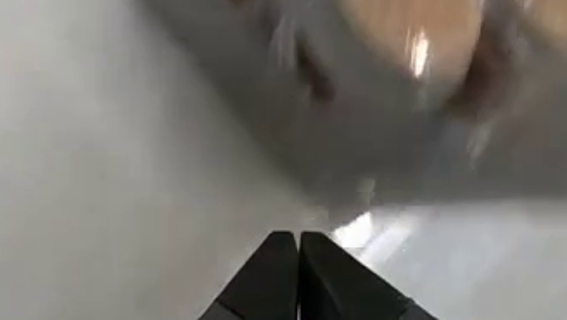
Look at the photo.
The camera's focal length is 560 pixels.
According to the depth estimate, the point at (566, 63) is 12.3 cm from the camera.
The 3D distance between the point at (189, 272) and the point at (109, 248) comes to 2.2 cm.
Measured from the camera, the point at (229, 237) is 15.6 cm away.
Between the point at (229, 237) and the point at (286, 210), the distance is 1.9 cm.
